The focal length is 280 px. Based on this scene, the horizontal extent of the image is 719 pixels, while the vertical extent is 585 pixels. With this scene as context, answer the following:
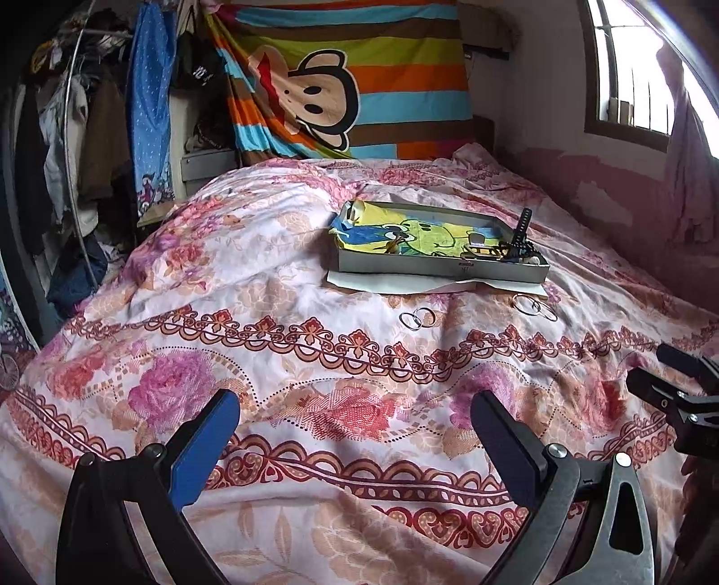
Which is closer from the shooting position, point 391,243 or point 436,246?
point 391,243

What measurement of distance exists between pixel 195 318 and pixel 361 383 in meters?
0.185

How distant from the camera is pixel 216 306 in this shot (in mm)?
279

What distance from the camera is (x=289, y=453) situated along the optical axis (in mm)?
157

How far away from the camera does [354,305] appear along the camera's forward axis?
1.051 ft

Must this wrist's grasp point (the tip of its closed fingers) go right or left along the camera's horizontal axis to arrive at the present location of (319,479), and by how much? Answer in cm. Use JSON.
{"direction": "left", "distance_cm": 2.2}

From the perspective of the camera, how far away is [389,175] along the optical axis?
1.117 m

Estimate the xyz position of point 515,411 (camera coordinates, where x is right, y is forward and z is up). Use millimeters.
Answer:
(150, 217, -92)

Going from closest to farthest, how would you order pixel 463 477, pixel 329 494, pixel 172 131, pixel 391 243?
pixel 329 494 < pixel 463 477 < pixel 391 243 < pixel 172 131

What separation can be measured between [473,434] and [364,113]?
5.610 feet

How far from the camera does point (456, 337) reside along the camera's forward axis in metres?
0.307

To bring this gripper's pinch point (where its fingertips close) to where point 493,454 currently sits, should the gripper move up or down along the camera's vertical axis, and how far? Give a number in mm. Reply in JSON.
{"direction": "down", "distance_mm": 17}

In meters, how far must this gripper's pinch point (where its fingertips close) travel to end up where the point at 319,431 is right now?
0.066

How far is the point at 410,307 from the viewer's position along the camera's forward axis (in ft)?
1.183

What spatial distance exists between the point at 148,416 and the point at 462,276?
0.417 metres

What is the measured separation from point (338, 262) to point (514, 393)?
27.8 centimetres

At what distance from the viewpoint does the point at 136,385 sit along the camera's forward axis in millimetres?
188

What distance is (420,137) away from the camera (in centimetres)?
142.7

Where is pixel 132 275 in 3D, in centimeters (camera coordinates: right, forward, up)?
(-37.4, 34.9, 6.4)

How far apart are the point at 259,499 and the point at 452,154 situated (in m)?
1.848

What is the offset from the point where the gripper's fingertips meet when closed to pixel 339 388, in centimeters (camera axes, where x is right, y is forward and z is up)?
(-1.3, 10.5, -3.1)

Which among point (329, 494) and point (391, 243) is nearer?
point (329, 494)

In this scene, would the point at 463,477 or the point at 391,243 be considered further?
the point at 391,243

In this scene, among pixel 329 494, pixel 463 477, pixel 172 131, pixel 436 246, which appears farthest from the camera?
pixel 172 131

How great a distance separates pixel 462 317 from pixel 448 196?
0.747 m

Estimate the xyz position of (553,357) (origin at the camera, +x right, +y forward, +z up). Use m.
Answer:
(0.229, 0.257, -0.051)

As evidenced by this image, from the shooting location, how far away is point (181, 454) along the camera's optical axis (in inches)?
2.41
